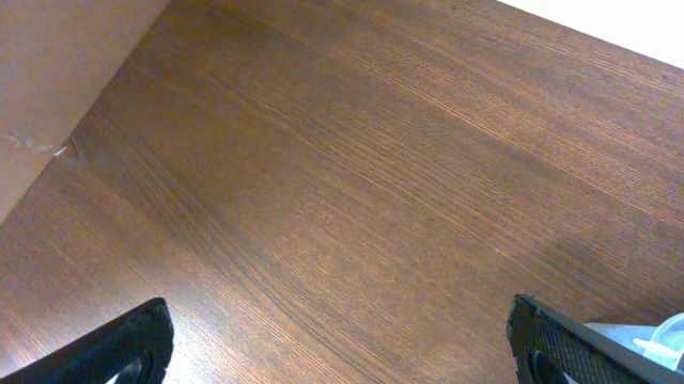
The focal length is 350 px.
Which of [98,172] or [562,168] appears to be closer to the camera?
[562,168]

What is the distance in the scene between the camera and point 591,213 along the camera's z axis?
1.059 ft

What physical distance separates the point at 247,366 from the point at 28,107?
0.391m

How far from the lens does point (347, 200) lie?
36.8cm

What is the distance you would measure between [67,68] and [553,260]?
1.896ft

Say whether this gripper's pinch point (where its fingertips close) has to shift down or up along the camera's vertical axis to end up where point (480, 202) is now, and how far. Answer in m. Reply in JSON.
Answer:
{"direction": "up", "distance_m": 0.025}

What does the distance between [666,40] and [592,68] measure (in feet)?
0.189

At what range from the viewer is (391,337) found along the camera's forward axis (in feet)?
1.080

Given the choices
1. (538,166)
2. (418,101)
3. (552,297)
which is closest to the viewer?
(552,297)

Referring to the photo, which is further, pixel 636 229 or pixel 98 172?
pixel 98 172

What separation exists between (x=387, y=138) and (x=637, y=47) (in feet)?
0.865

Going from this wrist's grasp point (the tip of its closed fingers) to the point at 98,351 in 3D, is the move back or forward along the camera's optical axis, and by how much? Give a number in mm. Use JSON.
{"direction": "back", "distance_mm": 28}

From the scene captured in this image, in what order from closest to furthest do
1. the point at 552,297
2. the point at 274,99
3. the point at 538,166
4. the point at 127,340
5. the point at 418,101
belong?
the point at 127,340 → the point at 552,297 → the point at 538,166 → the point at 418,101 → the point at 274,99

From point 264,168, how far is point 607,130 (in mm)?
355

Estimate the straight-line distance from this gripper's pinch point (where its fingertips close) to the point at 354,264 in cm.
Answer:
25.9

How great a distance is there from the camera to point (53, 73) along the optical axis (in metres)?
0.406

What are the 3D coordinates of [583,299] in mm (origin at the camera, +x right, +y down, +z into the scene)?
(215, 95, 308)

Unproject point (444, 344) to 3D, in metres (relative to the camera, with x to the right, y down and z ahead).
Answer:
(0.094, 0.140, 0.320)

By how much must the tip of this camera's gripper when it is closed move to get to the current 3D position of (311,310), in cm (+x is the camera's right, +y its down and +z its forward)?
(-3.0, 8.5, 25.3)

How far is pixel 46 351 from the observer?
0.390 m

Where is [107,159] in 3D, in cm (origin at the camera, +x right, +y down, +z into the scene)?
(-29.9, -4.3, 43.7)

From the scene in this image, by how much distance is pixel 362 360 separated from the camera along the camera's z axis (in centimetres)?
32.9

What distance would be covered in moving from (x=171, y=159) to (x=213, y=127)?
64 mm

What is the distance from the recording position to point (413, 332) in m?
0.327

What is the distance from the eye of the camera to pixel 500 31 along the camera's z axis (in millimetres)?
381

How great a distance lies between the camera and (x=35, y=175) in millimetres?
448

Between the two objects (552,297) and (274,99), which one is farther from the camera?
(274,99)
